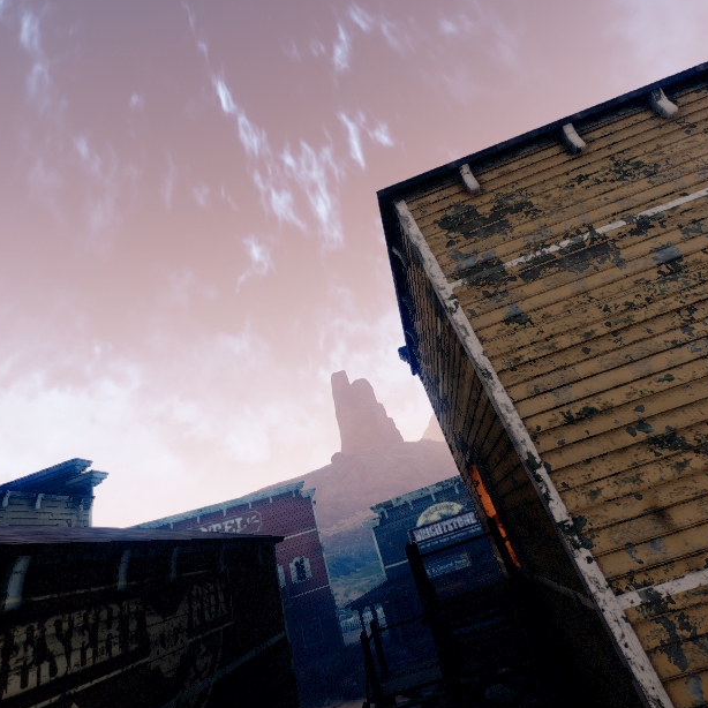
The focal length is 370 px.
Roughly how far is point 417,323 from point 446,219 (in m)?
3.38

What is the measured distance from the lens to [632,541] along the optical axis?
12.2 ft

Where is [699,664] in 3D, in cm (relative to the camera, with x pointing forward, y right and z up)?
(326, 302, -271)

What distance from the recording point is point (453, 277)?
18.0ft

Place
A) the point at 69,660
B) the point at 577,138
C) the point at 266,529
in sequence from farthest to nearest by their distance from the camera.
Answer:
1. the point at 266,529
2. the point at 577,138
3. the point at 69,660

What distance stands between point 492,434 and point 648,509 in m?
1.93

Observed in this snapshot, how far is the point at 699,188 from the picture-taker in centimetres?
524

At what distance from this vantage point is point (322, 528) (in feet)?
243

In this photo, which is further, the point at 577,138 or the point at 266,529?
the point at 266,529

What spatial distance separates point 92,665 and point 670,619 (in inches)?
247

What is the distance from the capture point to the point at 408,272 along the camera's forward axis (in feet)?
24.9

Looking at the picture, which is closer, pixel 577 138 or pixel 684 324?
pixel 684 324

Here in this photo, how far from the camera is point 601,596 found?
3.57 meters

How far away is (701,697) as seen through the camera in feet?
10.4

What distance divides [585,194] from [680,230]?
1.32m

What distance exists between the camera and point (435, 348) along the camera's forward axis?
775 cm

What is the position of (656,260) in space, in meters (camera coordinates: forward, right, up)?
(4.92, 4.02, 1.25)

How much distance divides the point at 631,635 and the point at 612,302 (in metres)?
3.62

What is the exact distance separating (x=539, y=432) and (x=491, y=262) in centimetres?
254

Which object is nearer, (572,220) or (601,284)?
(601,284)

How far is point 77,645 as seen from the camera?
4.34m

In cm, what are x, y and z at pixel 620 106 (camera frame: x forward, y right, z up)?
(607, 439, 407)

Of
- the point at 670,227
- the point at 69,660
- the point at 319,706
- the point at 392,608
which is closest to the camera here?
the point at 69,660
